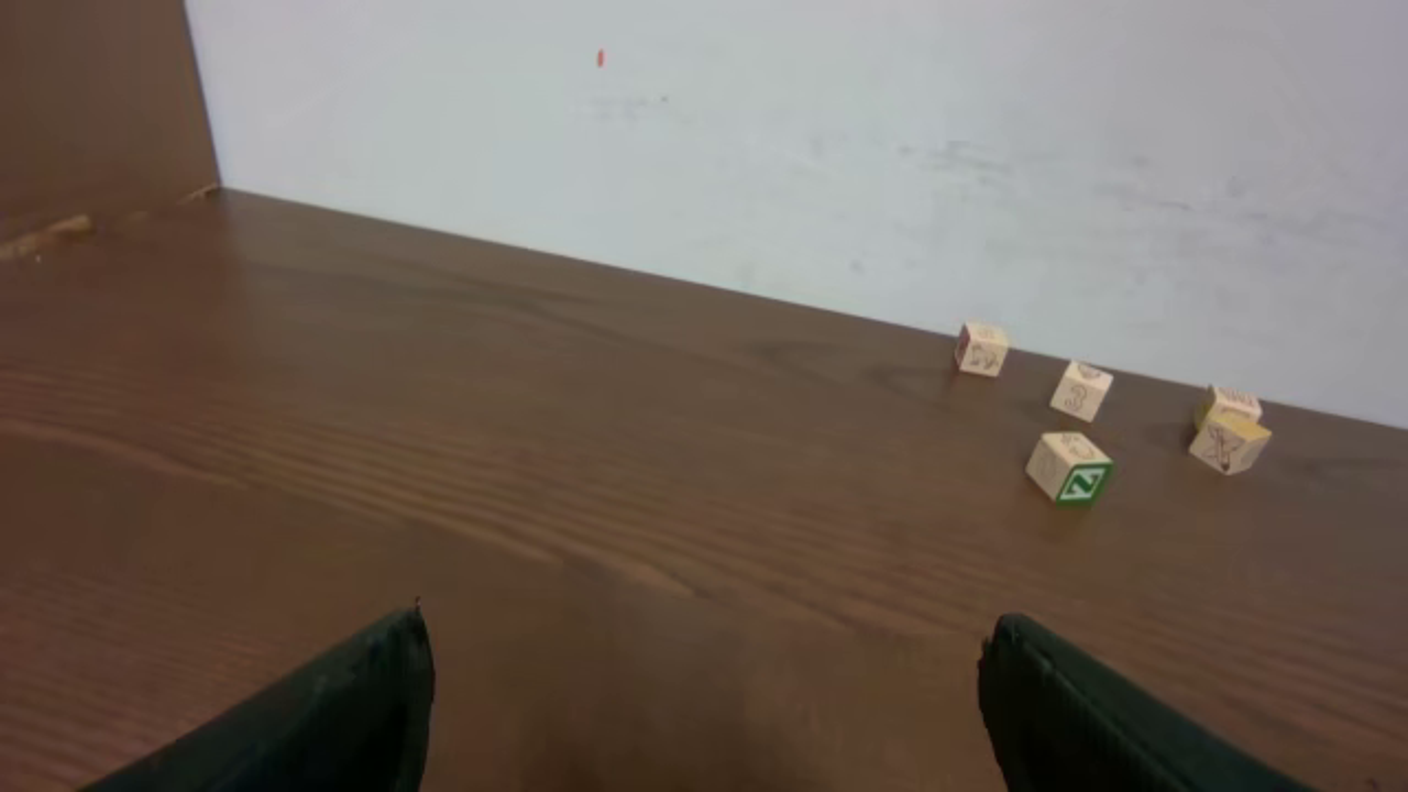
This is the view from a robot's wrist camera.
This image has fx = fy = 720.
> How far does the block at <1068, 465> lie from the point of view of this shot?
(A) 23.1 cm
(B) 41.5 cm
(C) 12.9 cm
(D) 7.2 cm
B
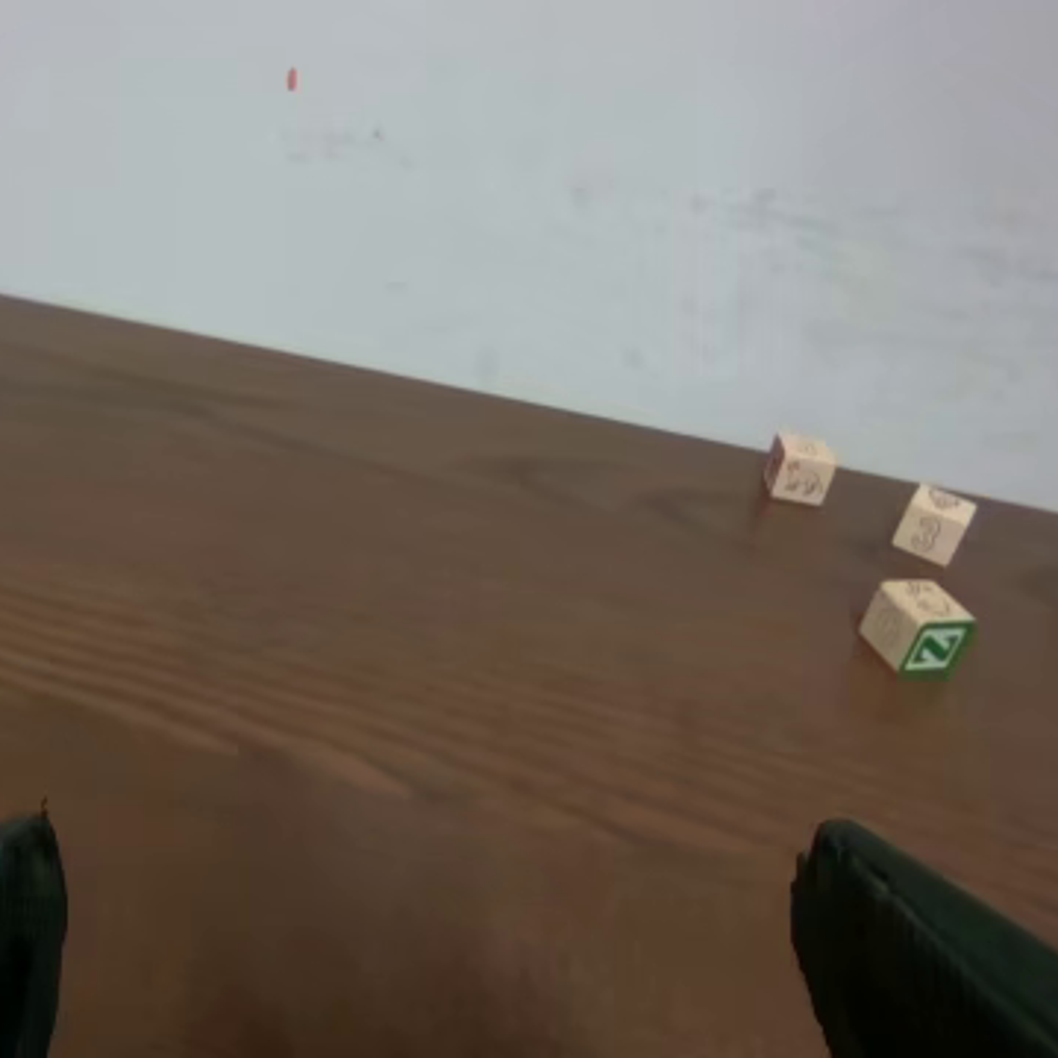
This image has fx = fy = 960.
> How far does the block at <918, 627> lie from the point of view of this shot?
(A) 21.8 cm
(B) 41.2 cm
B
